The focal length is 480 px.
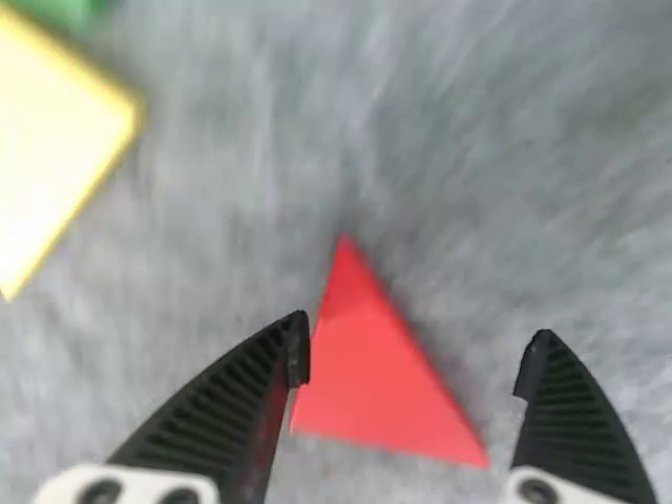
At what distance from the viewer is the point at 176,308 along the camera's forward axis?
5.67 inches

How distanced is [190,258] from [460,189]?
77mm

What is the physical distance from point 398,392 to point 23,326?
120 millimetres

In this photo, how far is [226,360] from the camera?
10.3 cm

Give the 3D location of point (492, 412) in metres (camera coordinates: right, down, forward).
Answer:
(0.054, 0.054, 0.158)

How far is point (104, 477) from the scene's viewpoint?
0.073 metres

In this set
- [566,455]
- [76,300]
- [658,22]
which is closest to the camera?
[566,455]

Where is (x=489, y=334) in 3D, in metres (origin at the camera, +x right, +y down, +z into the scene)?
(0.048, 0.026, 0.145)

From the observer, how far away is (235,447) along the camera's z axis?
84 mm

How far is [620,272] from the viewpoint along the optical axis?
135 mm

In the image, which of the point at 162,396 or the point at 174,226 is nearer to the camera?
the point at 174,226

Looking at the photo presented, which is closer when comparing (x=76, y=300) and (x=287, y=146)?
(x=287, y=146)

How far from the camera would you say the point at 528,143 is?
0.394ft

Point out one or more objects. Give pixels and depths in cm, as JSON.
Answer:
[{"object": "red triangle", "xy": [383, 390], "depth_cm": 15.3}]

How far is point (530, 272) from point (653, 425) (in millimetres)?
78

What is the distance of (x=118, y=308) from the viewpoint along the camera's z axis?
0.476 feet

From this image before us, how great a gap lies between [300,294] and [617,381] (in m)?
0.104

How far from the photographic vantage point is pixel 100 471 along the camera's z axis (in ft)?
0.241
